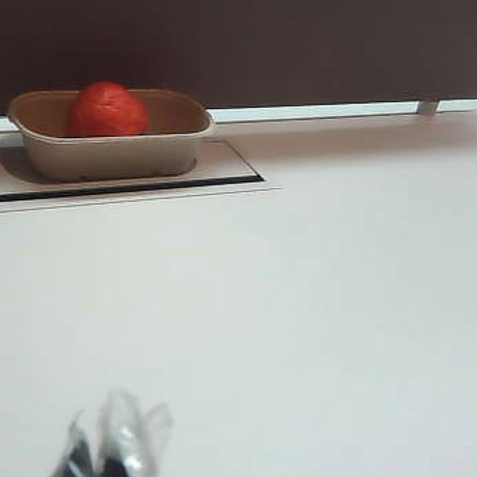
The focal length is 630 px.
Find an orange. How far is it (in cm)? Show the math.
Position in the image: (107, 109)
Opposite edges: (71, 109), (145, 109)
Span in pixels = 145 - 71 = 74 px
Physical span ≈ 6.8 cm
Distance = focal length × physical span / span in pixels = 630 × 6.8 / 74 = 57.9 cm
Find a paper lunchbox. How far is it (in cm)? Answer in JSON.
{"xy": [111, 152], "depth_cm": 55.3}
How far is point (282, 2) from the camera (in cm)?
64.8
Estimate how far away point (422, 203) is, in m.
0.61
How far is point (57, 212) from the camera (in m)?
0.52
